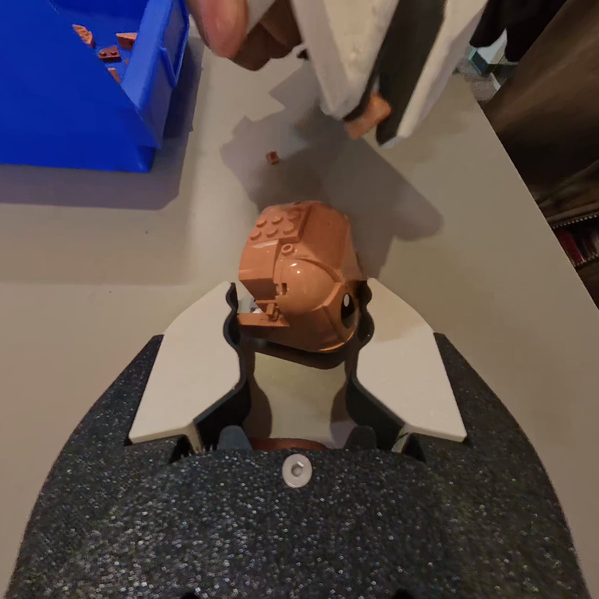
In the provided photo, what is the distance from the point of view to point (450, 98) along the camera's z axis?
250 millimetres

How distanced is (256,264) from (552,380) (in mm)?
198

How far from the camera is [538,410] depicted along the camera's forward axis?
0.152 m

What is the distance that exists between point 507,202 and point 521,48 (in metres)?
0.168

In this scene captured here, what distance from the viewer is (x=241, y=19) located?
6.5cm

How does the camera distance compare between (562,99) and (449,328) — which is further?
(562,99)

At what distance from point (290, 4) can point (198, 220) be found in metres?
0.118

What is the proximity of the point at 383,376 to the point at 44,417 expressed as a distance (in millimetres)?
166

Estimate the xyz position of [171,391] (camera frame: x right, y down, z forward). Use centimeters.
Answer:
(-3.6, 2.5, 7.0)

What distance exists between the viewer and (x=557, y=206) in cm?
20.9

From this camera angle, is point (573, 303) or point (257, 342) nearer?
point (257, 342)

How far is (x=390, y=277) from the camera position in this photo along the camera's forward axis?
17.4cm

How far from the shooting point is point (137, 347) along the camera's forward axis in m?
0.142

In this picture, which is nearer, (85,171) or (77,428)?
(77,428)

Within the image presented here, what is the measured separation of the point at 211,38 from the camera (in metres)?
0.068

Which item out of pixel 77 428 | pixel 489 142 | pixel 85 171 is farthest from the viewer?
pixel 489 142

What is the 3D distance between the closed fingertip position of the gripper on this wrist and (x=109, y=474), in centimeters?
11.0

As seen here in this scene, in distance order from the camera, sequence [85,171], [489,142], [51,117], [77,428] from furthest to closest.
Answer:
[489,142] → [85,171] → [51,117] → [77,428]

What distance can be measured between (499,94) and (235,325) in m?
0.349

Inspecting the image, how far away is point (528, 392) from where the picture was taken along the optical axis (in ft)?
0.510

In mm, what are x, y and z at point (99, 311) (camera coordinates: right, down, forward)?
(-117, 7, 147)

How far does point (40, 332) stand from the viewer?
140 mm

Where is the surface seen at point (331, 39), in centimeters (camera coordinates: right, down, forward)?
(0.6, -4.8, 4.7)

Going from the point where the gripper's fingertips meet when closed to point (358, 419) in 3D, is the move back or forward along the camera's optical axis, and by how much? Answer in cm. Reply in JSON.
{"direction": "back", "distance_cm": 6.9}

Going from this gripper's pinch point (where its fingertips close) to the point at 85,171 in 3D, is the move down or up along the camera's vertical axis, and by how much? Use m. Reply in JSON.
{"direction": "up", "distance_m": 0.081}

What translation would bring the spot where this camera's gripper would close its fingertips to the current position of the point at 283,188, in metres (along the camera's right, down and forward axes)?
(-0.012, -0.075, 0.048)

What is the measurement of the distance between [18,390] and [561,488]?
0.966 feet
